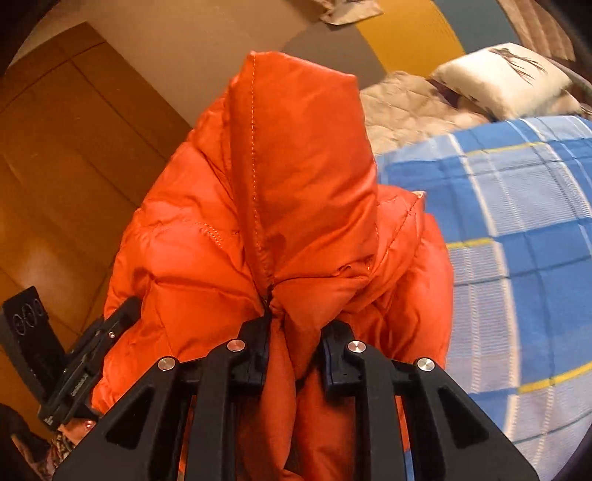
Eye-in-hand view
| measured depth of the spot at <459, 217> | 0.22 meters |
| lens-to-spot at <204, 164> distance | 0.13 meters |
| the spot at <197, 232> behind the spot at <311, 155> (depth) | 0.03 meters |
